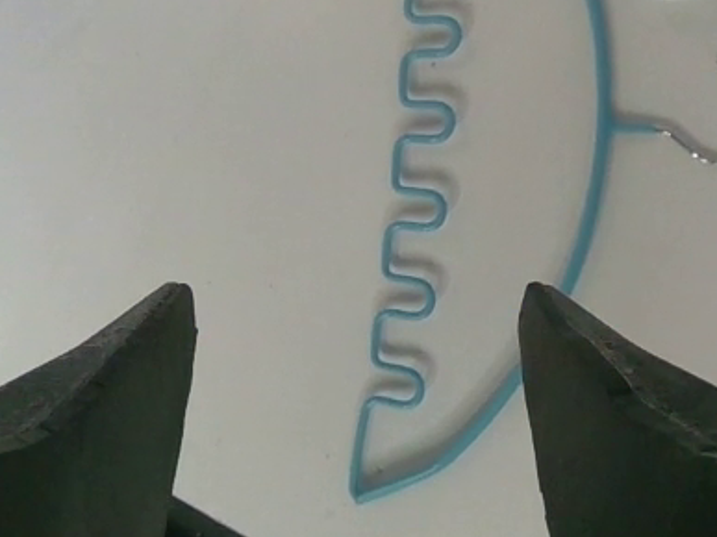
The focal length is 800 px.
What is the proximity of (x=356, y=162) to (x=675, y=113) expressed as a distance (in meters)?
0.171

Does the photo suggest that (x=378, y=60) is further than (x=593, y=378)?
Yes

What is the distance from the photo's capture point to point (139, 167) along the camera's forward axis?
0.482 m

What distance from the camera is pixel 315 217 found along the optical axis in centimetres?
45.3

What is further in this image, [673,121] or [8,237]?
[8,237]

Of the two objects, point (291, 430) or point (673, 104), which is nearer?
point (673, 104)

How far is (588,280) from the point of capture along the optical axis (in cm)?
41.6

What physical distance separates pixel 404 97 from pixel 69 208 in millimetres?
220

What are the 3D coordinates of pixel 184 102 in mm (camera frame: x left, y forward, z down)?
(105, 475, -100)

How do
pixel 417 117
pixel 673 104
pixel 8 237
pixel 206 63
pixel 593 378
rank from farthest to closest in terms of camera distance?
pixel 8 237 → pixel 206 63 → pixel 417 117 → pixel 673 104 → pixel 593 378

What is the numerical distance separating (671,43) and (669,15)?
0.049 ft

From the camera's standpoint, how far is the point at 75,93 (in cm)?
49.5

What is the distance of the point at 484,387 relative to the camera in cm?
42.9

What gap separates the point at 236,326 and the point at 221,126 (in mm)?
118

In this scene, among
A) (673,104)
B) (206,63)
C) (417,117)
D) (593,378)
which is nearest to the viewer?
(593,378)

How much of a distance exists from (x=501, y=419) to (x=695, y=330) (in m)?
0.109

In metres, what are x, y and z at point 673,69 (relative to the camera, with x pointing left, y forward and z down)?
(-0.164, 0.405, -0.103)

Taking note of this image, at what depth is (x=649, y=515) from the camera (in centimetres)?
8.5

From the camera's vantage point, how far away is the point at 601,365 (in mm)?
102

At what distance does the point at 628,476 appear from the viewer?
91mm

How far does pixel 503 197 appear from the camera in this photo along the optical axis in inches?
16.82

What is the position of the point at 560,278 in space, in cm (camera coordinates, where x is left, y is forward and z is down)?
(-10.6, 42.0, 0.5)

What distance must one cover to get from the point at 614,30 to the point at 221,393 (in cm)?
29.6
